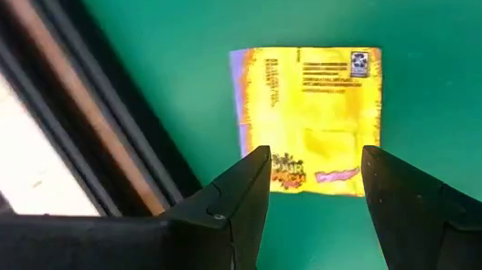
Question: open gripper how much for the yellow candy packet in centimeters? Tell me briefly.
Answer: Close to 7.5 centimeters.

